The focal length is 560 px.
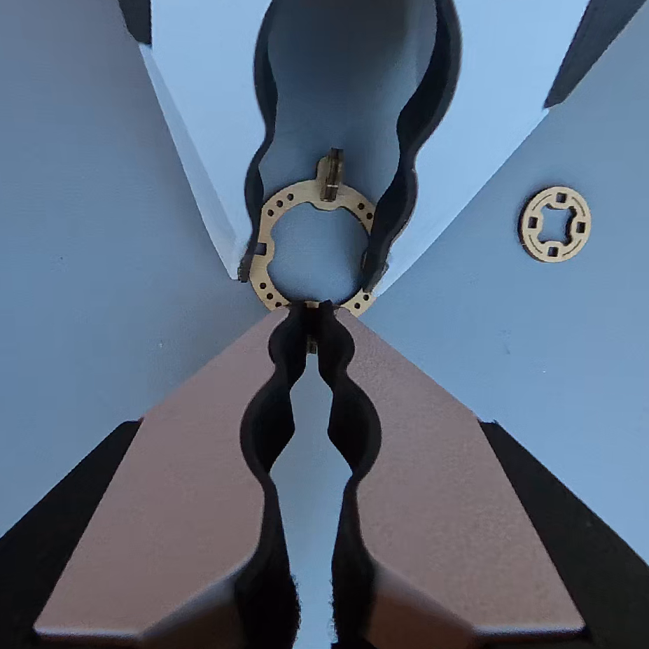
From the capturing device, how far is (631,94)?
0.172 meters

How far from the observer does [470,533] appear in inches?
2.92

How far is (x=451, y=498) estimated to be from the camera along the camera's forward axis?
8.0 cm

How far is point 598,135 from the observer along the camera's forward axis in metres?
0.172

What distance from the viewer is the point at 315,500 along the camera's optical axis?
0.171 m

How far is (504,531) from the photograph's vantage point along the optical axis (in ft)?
0.245

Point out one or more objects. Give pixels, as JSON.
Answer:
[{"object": "ring", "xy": [274, 215]}]

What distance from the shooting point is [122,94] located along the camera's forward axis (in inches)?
5.85

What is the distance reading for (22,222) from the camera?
0.148m

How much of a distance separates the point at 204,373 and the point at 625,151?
14.4 centimetres

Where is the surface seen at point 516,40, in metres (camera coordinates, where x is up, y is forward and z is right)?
(0.049, 0.102, 0.033)

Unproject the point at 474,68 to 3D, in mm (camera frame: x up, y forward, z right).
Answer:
(46, 106, 27)
